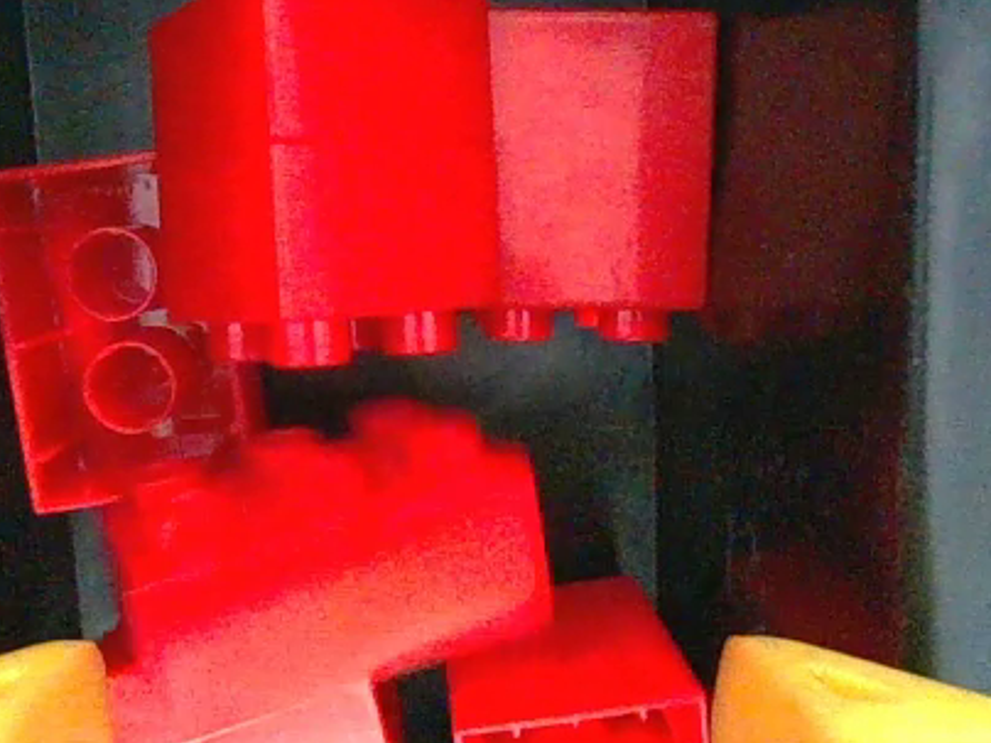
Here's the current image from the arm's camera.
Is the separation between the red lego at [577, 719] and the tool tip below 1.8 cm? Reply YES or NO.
NO
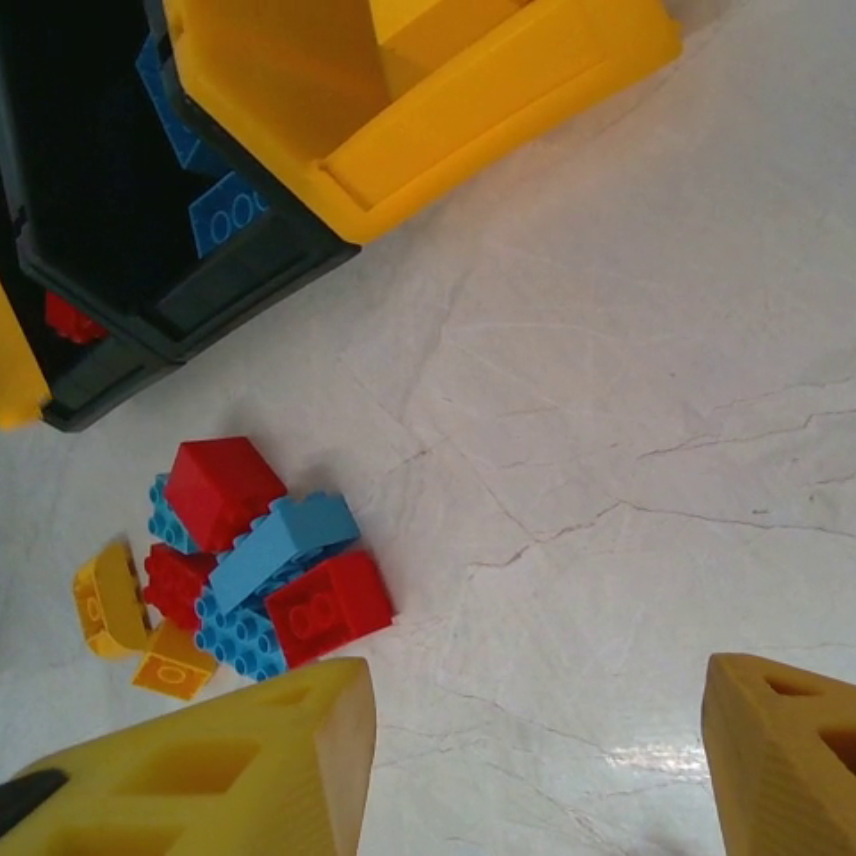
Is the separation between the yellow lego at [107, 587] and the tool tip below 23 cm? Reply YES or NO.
NO
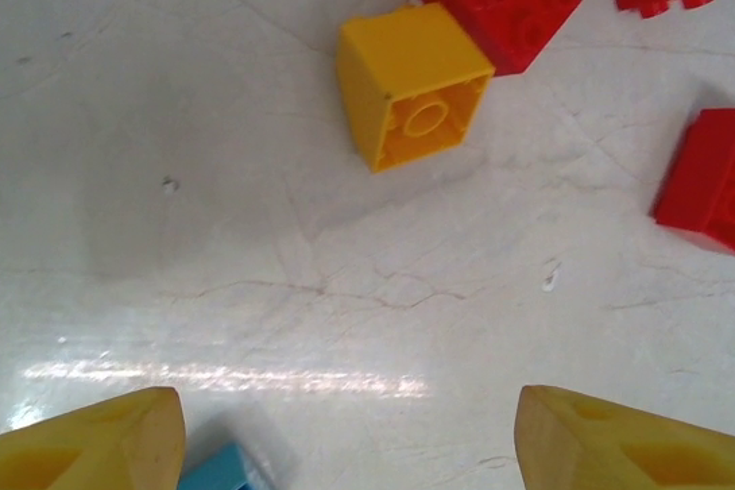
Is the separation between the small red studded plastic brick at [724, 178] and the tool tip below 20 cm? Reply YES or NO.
YES
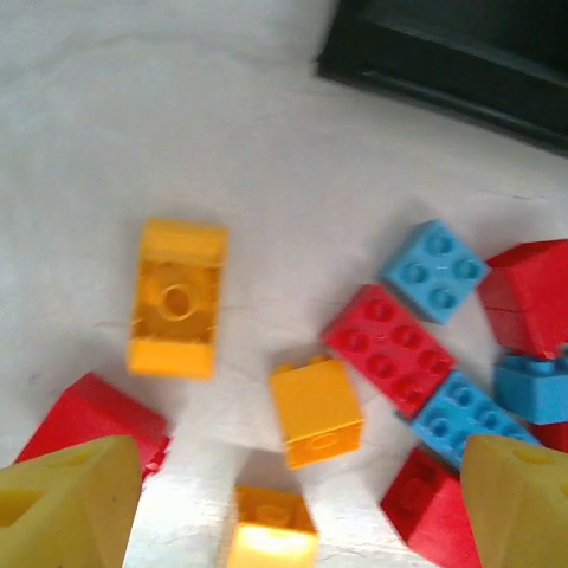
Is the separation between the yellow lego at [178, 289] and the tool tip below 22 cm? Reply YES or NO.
YES
